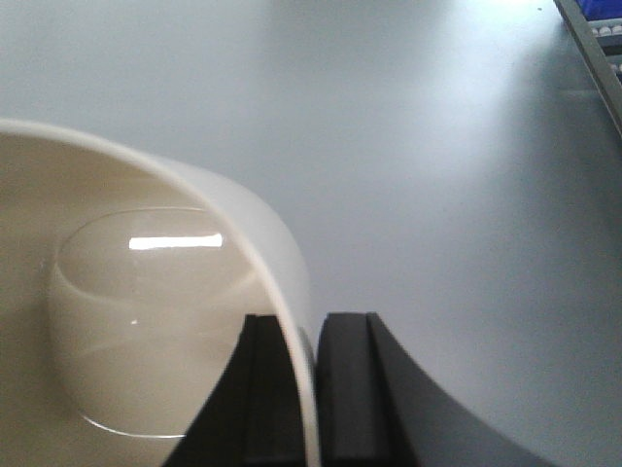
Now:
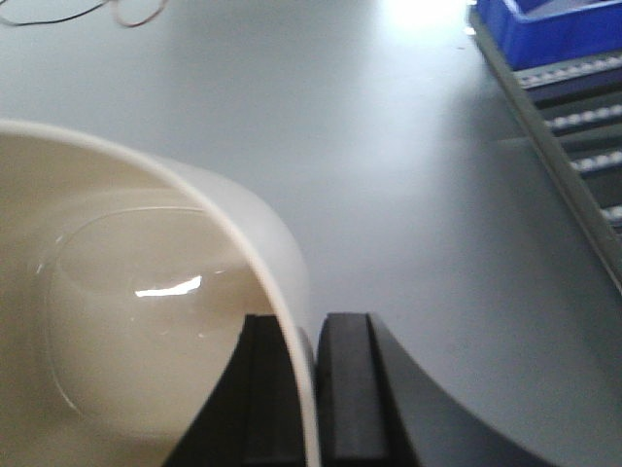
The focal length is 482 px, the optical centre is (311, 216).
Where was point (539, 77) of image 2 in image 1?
[612, 28]
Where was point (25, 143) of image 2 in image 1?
moved
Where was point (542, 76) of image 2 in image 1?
[614, 28]
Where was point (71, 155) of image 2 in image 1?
moved
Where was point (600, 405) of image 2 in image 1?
out of view
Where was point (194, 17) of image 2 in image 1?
out of view
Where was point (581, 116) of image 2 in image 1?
out of view
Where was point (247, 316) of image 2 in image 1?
on the gripper
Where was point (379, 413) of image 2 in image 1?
on the gripper
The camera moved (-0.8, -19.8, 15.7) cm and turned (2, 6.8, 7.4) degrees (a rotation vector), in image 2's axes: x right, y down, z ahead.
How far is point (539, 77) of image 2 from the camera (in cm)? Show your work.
Match in image 1: (612, 28)
Lens distortion: small
Without the rotation = (612, 28) rotated by (-2, -6.8, -7.4) degrees = (511, 27)
Shift in y = 27 - 77 = -50 px
Pixels from centre = 27 - 216 = -189 px
Depth = (focal length × move down - pixels from centre × move ahead) / shift = (482 × (-19.8) - (-189) × 15.7) / (-50) = (-9543.6 - (-2967.3)) / (-50) = -6576.3 / (-50) = 131.5 cm
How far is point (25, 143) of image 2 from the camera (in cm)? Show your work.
Match in image 1: it moved, so can't triangulate
Estimated depth ≈ 12.8 cm
